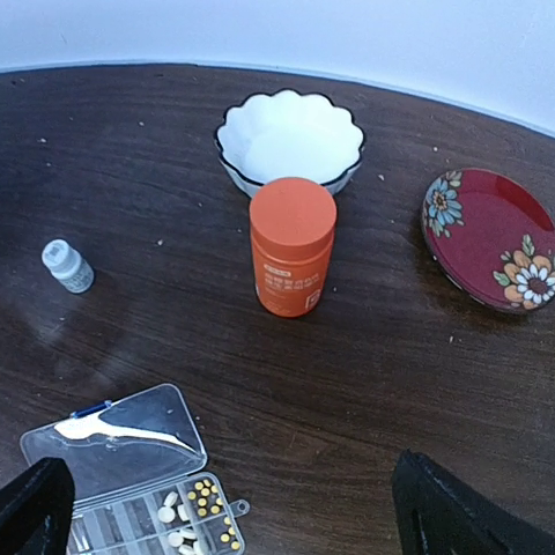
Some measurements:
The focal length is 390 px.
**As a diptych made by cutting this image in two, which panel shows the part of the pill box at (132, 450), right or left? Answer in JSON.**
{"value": "left"}

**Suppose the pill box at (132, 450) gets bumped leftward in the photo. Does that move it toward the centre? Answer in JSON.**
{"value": "no"}

